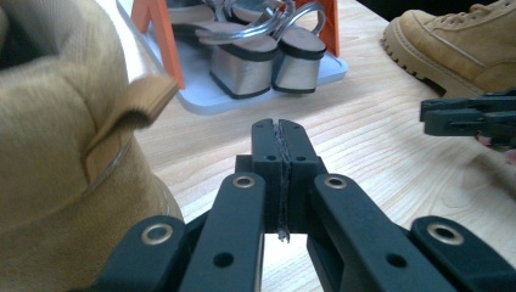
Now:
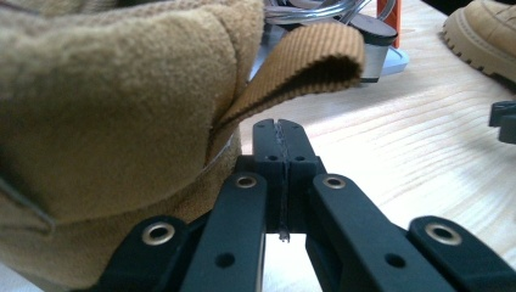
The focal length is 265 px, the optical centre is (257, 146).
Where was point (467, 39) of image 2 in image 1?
[402, 47]
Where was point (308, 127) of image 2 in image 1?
[245, 139]
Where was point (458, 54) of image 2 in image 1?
[395, 60]
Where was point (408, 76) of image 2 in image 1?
[347, 83]
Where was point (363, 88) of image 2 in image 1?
[302, 98]
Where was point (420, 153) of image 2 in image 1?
[351, 159]
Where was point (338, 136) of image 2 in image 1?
hidden
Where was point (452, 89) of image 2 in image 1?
[387, 94]
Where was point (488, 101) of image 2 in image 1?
[419, 104]
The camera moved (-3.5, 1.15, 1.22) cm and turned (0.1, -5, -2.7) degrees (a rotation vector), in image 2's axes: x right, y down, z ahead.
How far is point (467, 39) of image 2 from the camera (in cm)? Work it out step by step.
Same point in image 1: (402, 47)
Lens distortion: small
With the camera's turn undone = (402, 47) rotated by (-0.1, 5, 2.7) degrees = (438, 50)
Disparity in x = 438 - 467 = -29 px
Pixels from centre = 438 - 257 = 181 px
Depth = (focal length * move right - pixels from centre * move ahead) / disparity = (265 * (-3.5) - 181 * 1.22) / (-29) = (-927.5 - 220.82) / (-29) = -1148.32 / (-29) = 39.6 cm
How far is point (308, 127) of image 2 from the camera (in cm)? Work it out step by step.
Same point in image 1: (245, 139)
Lens distortion: small
With the camera's turn undone = (245, 139) rotated by (-0.1, 5, 2.7) degrees = (268, 139)
Disparity in x = 268 - 308 = -40 px
Pixels from centre = 268 - 257 = 11 px
Depth = (focal length * move right - pixels from centre * move ahead) / disparity = (265 * (-3.5) - 11 * 1.22) / (-40) = (-927.5 - 13.42) / (-40) = -940.92 / (-40) = 23.5 cm
